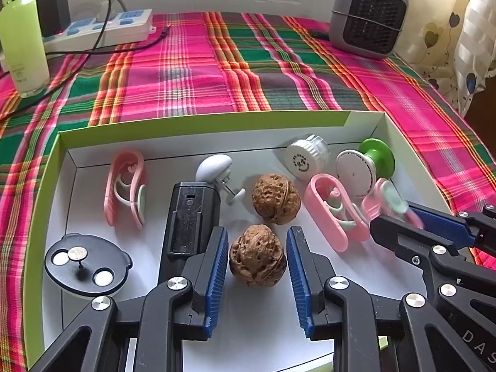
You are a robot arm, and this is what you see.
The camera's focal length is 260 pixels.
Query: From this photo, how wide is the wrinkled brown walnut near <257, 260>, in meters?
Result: 0.027 m
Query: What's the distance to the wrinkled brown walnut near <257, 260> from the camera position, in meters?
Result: 0.105 m
